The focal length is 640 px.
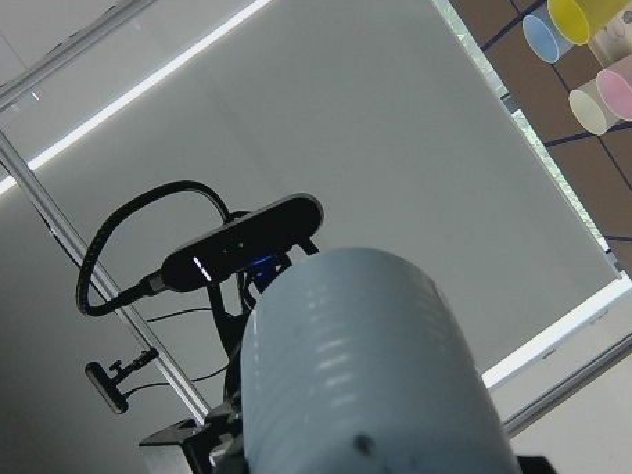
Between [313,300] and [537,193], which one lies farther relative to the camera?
[537,193]

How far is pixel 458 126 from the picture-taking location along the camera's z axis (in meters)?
2.527

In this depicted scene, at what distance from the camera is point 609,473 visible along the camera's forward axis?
101.69 inches

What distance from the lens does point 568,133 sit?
1.217 meters

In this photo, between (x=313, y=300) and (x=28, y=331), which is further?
(x=28, y=331)

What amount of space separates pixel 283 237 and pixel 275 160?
7.216ft

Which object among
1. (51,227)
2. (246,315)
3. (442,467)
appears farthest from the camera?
(51,227)

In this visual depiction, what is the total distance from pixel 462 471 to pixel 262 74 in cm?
246.6

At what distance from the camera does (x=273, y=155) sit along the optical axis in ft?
8.227

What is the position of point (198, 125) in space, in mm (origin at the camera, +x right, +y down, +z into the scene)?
(-446, -425, 2486)

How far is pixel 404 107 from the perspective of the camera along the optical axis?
2.515 m

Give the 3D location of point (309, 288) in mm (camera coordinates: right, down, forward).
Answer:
(-2, 13, 164)

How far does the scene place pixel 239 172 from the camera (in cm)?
250.5

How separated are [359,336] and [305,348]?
0.51 inches

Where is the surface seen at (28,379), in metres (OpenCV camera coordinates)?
(-1.062, 0.526, 2.395)

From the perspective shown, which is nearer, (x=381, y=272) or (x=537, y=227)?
(x=381, y=272)

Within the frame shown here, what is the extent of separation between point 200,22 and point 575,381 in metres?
1.839

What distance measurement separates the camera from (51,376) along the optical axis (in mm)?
2398

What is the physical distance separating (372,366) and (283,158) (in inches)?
94.46

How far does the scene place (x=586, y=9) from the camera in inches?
30.95

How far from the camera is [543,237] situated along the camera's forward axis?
256.8cm

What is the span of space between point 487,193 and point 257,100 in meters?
0.971

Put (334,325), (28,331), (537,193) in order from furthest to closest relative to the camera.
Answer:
(537,193) → (28,331) → (334,325)
